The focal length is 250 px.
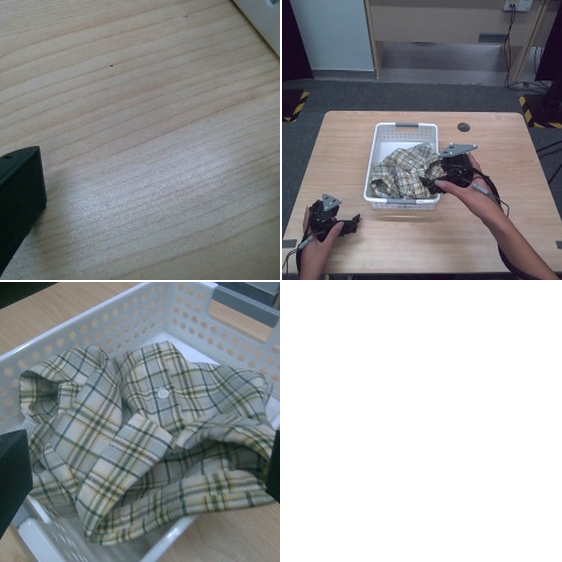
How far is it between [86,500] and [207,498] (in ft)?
0.260

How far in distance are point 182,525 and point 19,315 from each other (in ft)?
1.342

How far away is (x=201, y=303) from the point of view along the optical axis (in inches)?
12.11

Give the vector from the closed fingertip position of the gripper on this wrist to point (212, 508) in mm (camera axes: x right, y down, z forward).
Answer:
(40, 44, 37)

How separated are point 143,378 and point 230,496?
12.9cm

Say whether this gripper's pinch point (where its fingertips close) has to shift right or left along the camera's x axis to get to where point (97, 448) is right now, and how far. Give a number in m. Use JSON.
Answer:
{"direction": "left", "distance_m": 0.034}

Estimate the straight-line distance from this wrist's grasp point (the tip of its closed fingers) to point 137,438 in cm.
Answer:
7.6

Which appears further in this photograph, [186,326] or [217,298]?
[186,326]

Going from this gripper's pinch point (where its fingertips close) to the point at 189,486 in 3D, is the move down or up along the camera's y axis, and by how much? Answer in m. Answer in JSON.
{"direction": "down", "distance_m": 0.035}

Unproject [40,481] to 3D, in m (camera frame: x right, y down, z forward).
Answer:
(-0.074, 0.045, 0.185)

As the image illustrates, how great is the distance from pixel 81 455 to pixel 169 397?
0.089m

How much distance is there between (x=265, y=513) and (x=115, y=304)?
25.6cm

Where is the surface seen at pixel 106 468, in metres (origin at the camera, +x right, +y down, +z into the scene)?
(-0.024, 0.033, 0.182)

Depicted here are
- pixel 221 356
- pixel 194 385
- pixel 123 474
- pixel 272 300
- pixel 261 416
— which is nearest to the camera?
pixel 123 474

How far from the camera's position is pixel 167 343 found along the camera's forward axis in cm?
25.1

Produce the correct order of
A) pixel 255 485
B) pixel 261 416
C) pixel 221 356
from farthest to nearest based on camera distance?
pixel 221 356 → pixel 261 416 → pixel 255 485

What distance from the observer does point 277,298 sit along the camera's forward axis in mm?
1412

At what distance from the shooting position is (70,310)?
405mm

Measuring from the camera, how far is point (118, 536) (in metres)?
0.169

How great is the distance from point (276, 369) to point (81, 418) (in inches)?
8.76

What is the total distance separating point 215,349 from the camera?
1.073ft

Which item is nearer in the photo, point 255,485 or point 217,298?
point 255,485

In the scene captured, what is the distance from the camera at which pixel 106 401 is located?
7.90 inches

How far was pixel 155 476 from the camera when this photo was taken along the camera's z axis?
0.198 meters

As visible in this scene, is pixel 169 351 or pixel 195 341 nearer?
pixel 169 351

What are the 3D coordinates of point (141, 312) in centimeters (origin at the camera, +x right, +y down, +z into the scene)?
(0.2, -13.6, 31.5)

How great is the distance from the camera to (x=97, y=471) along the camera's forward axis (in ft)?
0.597
